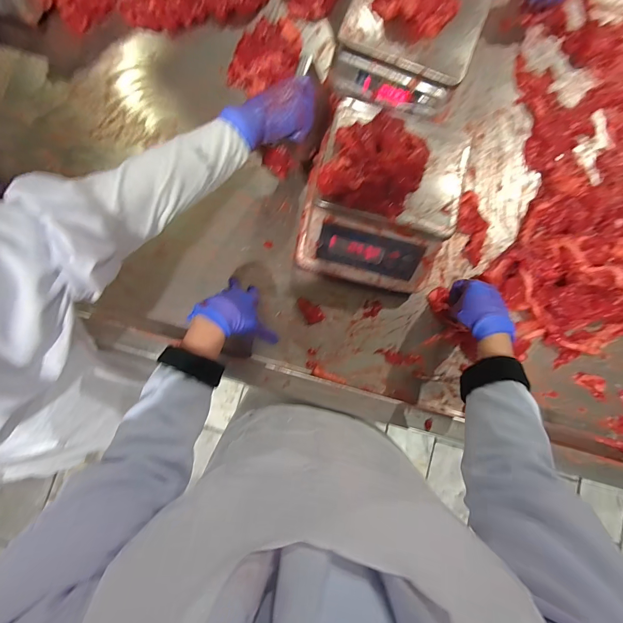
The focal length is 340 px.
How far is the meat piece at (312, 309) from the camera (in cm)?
60.3
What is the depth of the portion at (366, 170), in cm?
46.2
